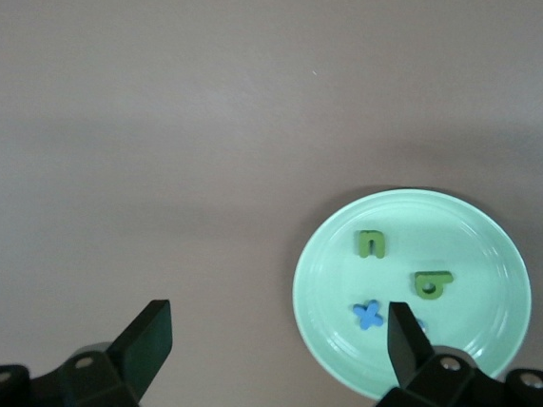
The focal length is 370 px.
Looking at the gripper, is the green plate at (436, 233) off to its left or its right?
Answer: The green plate lies to the gripper's right.
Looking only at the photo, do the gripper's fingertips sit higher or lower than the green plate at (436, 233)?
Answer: In the photo, the gripper's fingertips appear lower than the green plate at (436, 233).
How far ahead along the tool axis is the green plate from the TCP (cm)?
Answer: To be level with the green plate, the gripper must still advance 16.3 cm.
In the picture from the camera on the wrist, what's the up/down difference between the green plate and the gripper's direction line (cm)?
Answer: In the end effector frame, the vertical misalignment between the approach axis and the green plate is 0.3 cm up.
